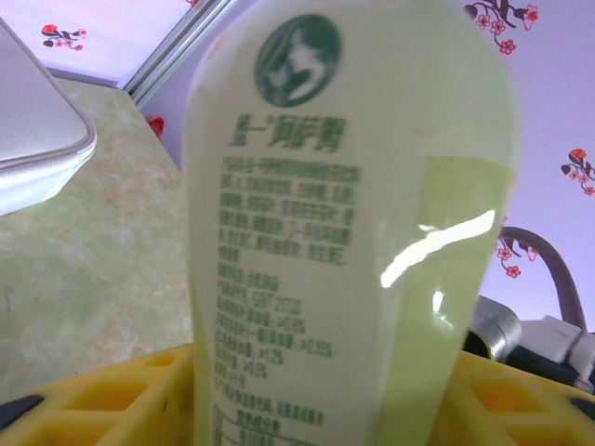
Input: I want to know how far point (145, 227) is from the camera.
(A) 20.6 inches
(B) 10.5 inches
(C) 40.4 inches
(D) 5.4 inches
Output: A
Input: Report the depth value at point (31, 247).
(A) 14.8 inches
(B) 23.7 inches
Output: A
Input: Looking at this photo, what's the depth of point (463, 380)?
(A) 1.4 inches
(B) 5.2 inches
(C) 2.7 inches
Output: C
